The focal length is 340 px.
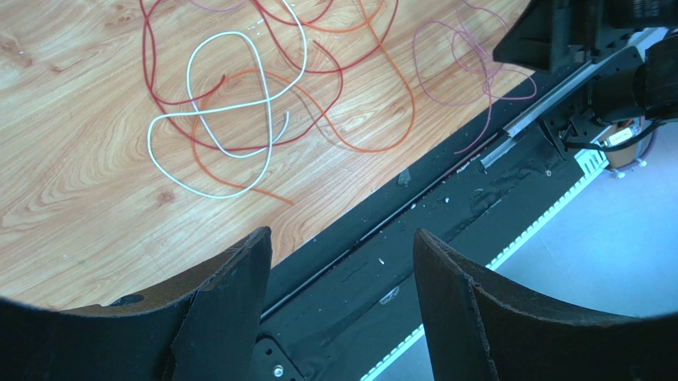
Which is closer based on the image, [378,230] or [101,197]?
[101,197]

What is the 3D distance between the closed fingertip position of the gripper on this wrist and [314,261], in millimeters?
224

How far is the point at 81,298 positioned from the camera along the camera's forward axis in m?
0.302

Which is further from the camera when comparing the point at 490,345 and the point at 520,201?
the point at 520,201

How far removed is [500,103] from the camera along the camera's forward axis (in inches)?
16.93

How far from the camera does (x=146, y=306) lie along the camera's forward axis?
0.064 meters

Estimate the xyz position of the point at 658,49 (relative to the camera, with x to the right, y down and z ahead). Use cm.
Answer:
(33.3, -15.3, 36.1)

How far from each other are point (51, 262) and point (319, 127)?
0.271 metres

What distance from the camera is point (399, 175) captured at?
0.395m

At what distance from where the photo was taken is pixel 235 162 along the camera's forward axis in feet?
1.111

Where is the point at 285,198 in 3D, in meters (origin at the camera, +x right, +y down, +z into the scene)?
(-0.059, 0.005, 0.353)

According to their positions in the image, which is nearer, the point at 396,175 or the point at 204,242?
the point at 204,242

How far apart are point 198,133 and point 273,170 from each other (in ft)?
0.257

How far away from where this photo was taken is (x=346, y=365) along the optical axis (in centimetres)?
36.4

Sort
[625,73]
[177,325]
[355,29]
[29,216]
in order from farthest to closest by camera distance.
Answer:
[625,73] → [355,29] → [29,216] → [177,325]

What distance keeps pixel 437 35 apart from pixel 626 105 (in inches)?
9.60

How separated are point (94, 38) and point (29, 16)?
48 mm

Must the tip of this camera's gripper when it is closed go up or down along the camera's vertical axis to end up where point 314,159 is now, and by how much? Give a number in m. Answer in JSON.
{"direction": "up", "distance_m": 0.055}

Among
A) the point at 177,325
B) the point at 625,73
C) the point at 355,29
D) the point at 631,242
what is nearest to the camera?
the point at 177,325

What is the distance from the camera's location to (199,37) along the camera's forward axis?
32.9 centimetres

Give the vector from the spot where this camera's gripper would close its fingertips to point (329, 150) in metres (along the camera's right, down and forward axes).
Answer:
(-0.014, -0.065, 0.216)

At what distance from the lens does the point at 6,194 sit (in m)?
0.287

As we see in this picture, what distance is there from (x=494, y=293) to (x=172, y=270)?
1.044 feet

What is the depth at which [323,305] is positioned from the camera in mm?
362

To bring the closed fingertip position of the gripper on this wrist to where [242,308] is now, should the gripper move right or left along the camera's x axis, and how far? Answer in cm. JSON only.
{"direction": "left", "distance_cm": 3.0}

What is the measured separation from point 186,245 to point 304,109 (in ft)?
0.585

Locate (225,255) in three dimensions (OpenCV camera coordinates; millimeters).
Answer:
(-36, 19, 106)
